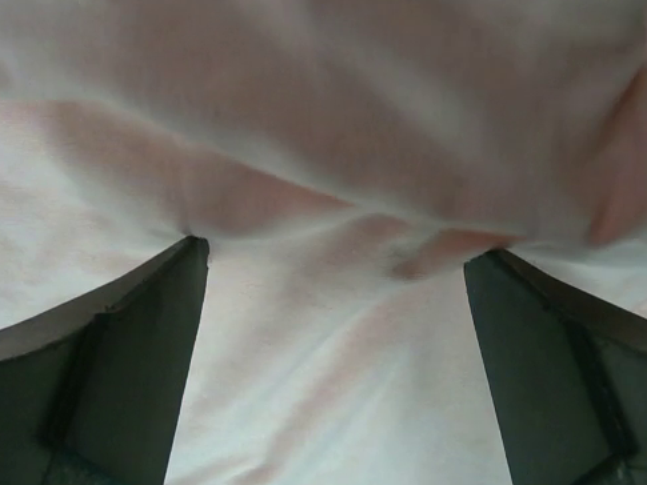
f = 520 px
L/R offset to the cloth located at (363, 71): 0.7 cm right
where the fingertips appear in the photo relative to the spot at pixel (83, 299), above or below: above
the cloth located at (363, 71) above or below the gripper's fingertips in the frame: above
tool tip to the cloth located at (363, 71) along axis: 1.1 cm
